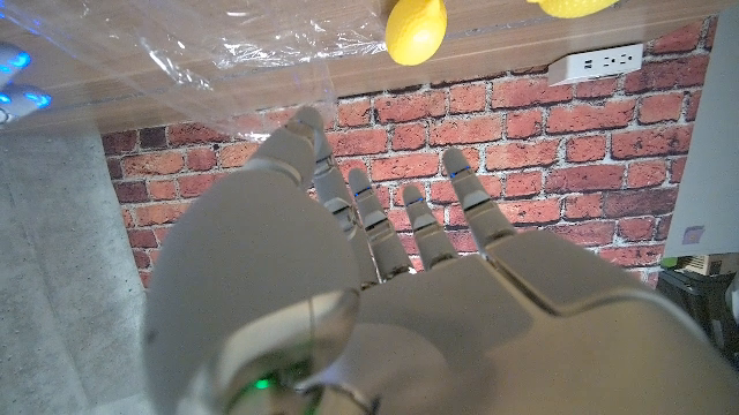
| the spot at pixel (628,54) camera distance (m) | 0.510 |
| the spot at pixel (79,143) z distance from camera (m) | 0.770 |
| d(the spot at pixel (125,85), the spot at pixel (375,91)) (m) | 0.490 |
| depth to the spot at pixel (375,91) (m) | 0.655 |
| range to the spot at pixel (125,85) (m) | 0.410 |
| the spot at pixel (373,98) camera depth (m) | 0.659 |
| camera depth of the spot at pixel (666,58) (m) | 0.579 |
